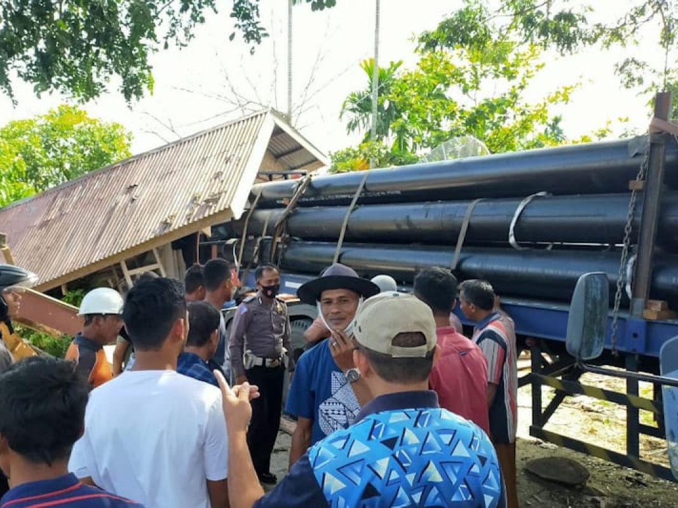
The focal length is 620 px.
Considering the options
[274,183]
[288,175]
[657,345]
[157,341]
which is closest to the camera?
[157,341]

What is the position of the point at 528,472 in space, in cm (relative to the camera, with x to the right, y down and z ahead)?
(152, 176, 499)

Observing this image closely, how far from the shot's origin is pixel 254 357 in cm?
480

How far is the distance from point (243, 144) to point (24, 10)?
4.34 m

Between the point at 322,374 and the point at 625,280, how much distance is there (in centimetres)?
226

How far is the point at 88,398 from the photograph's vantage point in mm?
1570

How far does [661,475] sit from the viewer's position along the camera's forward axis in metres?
3.45

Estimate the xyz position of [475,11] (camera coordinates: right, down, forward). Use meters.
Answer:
(2.20, -3.91, 9.99)

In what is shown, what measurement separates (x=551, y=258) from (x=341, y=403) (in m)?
2.43

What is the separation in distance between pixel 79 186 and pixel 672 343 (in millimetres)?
10646

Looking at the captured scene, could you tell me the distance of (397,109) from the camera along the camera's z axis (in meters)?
20.2

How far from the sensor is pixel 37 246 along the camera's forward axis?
9909 millimetres

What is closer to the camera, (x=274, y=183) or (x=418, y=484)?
(x=418, y=484)

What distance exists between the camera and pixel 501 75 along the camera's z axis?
54.5 feet

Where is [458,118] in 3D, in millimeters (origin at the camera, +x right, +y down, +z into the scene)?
(3310, -3761, 17157)

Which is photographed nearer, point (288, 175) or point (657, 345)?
point (657, 345)

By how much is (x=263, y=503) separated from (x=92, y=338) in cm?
201

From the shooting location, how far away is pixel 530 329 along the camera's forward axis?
4324mm

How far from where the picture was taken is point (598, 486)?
188 inches

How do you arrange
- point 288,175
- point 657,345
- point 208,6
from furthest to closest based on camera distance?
point 288,175 → point 208,6 → point 657,345

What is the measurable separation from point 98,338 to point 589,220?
309cm

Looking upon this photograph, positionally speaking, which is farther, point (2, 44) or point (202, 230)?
point (202, 230)

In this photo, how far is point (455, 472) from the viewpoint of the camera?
1340 millimetres
